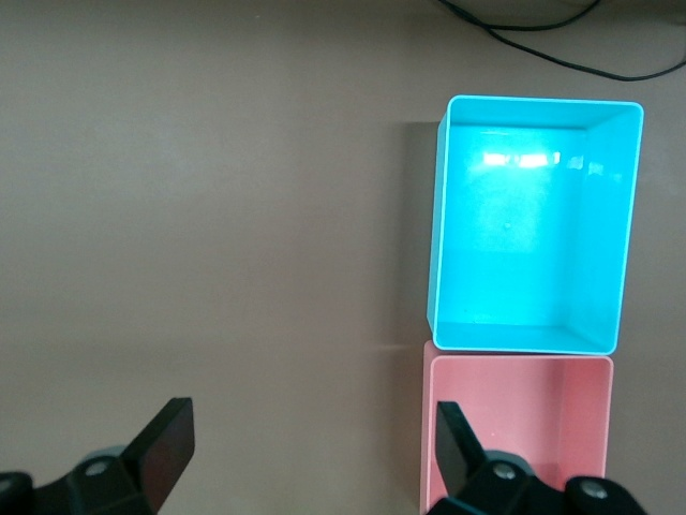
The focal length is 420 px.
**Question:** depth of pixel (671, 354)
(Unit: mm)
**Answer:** 640 millimeters.

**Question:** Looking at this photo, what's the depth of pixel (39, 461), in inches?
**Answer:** 26.3 inches.

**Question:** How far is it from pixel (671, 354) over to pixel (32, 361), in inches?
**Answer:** 39.5 inches.

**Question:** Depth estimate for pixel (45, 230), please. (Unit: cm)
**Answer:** 62.8 centimeters.

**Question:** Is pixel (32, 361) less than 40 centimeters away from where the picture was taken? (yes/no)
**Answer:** No.

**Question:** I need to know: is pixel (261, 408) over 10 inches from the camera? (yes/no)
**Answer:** Yes.

